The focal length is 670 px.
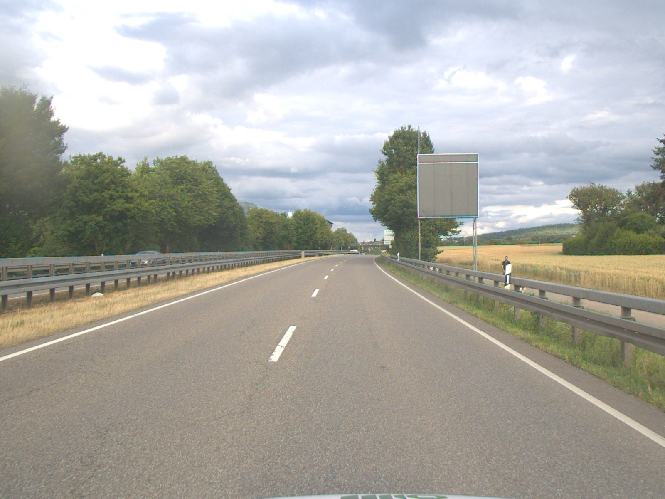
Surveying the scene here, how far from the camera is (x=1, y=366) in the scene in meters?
8.35

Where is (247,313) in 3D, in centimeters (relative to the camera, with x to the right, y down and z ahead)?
(-193, 139, 1530)

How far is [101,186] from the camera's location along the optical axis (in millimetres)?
58892

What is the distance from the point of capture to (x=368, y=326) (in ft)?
43.2

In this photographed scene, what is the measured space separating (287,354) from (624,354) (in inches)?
188

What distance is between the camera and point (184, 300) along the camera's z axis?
18.5 metres

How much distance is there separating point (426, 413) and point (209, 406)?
2.07 m

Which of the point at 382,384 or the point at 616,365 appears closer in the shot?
the point at 382,384

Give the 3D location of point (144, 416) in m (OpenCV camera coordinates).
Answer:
(-1.70, 1.43, 6.14)

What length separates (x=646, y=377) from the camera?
814cm

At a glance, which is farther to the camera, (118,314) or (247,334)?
(118,314)

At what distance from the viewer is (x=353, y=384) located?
7.50 metres

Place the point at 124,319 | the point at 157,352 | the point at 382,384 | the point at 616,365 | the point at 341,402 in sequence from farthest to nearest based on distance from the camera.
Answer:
the point at 124,319 > the point at 157,352 > the point at 616,365 > the point at 382,384 > the point at 341,402

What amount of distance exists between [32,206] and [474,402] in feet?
131

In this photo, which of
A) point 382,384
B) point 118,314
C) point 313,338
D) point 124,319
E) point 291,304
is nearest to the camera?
point 382,384

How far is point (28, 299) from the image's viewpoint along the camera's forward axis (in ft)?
64.9

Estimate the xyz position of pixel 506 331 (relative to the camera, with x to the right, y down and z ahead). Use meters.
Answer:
(3.25, 1.46, 12.48)

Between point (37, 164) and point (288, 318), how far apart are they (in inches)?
1274

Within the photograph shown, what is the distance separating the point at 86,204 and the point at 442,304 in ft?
155

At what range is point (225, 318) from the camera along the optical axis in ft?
46.9

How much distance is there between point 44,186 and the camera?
137 ft

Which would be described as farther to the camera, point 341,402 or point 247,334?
point 247,334

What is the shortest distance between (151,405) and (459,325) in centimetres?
805
